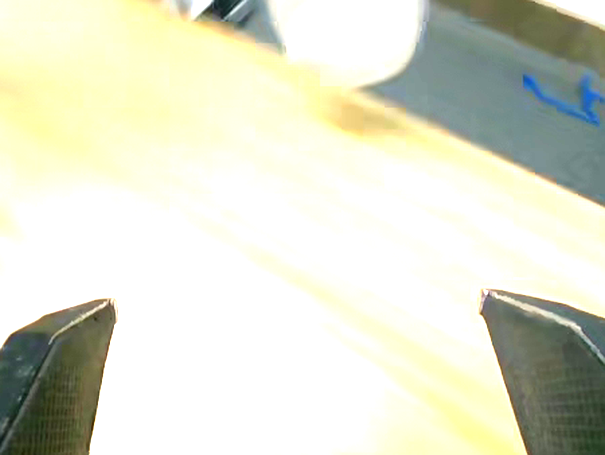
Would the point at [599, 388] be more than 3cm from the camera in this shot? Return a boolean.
True
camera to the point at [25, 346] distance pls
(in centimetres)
7.0
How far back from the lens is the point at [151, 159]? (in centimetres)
30.6
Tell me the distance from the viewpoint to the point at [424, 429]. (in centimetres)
22.3
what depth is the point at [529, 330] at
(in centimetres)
9.0
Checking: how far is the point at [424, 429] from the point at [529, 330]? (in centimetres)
15.1
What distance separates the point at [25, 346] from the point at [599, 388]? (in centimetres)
7.9
